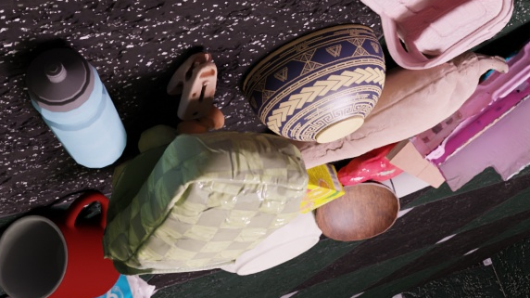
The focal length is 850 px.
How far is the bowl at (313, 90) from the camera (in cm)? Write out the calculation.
Endpoints: (243, 82), (385, 81)
Physical size ≈ 11.0 cm
Size in pixels = √((385 − 243)² + (82 − 81)²) = 142 px
Distance from the camera = focal length × physical size ÷ size in pixels = 850 × 11.0 ÷ 142 = 65.8 cm
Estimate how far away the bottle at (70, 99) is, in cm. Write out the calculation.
Endpoints: (39, 53), (116, 160)
Physical size ≈ 8.1 cm
Size in pixels = √((116 − 39)² + (160 − 53)²) = 132 px
Distance from the camera = focal length × physical size ÷ size in pixels = 850 × 8.1 ÷ 132 = 52.2 cm
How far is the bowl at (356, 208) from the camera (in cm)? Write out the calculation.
Endpoints: (315, 221), (399, 204)
Physical size ≈ 10.4 cm
Size in pixels = √((399 − 315)² + (221 − 204)²) = 86 px
Distance from the camera = focal length × physical size ÷ size in pixels = 850 × 10.4 ÷ 86 = 102.8 cm
